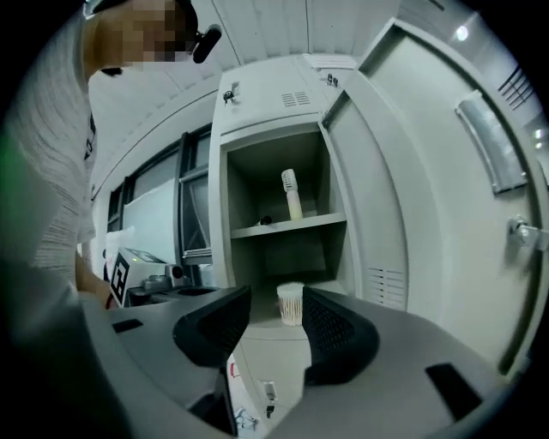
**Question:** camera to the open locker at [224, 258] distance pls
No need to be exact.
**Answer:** The depth is 24 centimetres.

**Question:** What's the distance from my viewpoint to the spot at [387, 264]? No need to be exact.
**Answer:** About 16 centimetres from the camera.

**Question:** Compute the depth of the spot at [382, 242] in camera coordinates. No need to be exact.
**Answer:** Around 17 centimetres.

